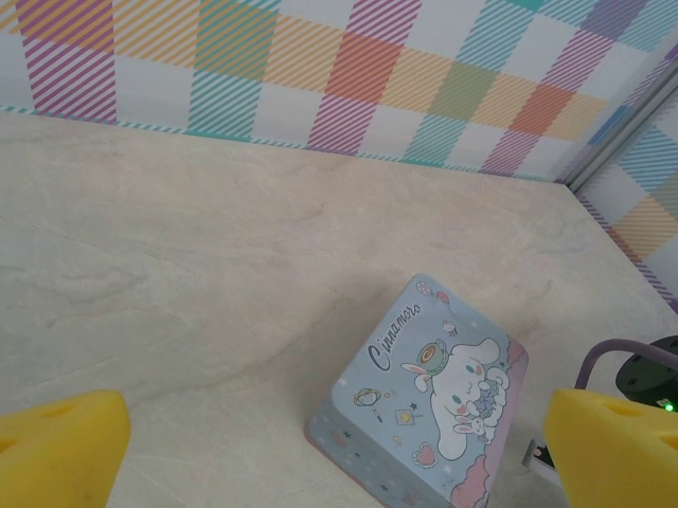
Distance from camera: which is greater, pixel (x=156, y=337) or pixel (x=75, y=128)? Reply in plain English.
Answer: Ranking pixel (x=156, y=337) and pixel (x=75, y=128) by depth, the farther comes out as pixel (x=75, y=128).
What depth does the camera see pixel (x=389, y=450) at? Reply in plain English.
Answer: The depth of pixel (x=389, y=450) is 10.9 inches.
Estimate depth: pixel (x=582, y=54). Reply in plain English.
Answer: The distance from the camera to pixel (x=582, y=54) is 25.6 inches.
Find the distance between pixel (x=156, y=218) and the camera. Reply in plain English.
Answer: From where the picture was taken, pixel (x=156, y=218) is about 17.3 inches away.
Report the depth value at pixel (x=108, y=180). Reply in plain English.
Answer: The range from the camera to pixel (x=108, y=180) is 17.8 inches.
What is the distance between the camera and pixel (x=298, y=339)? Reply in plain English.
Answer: The distance from the camera to pixel (x=298, y=339) comes out to 15.7 inches.
